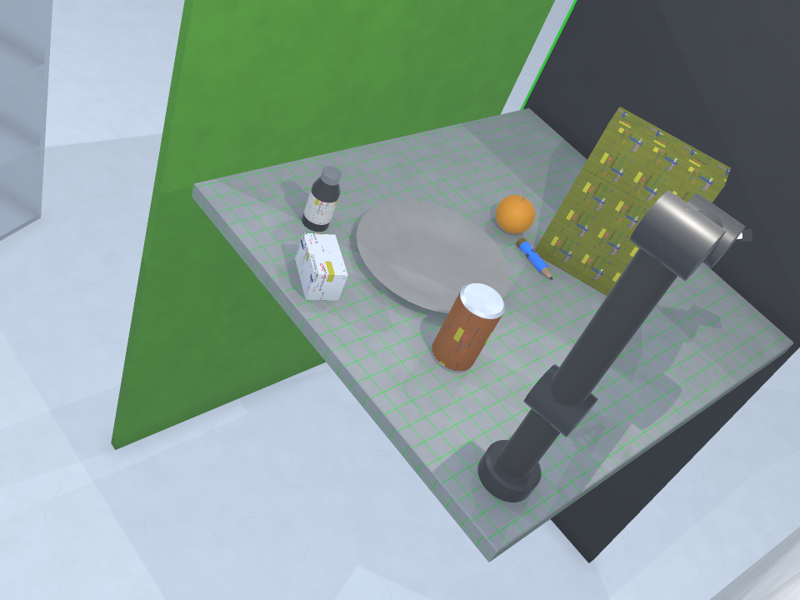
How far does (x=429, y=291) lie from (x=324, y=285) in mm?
186

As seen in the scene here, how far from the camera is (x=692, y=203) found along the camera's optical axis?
965 millimetres

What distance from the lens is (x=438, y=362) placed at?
1244 millimetres

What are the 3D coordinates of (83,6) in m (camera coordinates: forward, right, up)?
(3.066, -1.110, 1.031)

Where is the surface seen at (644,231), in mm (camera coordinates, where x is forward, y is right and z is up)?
(806, 226, 63)

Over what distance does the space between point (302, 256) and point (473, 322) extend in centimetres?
27.3

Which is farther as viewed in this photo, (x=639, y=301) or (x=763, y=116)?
(x=763, y=116)

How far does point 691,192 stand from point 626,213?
4.25 inches

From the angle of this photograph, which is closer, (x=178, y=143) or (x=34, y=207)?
(x=178, y=143)

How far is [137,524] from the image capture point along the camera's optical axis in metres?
1.815

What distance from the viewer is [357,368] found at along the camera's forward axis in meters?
1.192

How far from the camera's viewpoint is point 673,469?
184.8cm

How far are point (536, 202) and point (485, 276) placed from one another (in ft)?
0.917

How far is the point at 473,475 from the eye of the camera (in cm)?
113.0

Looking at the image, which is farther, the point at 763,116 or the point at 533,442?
the point at 763,116

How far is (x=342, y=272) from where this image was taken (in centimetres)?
123.5

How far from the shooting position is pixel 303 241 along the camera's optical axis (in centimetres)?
126.4
